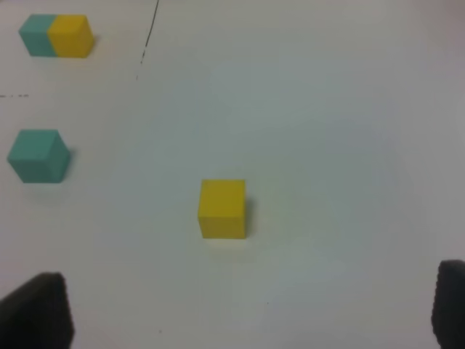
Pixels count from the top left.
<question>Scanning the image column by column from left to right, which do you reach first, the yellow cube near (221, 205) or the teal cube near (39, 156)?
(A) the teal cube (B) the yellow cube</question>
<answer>A</answer>
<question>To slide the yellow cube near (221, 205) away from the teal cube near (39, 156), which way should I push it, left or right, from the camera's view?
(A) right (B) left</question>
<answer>A</answer>
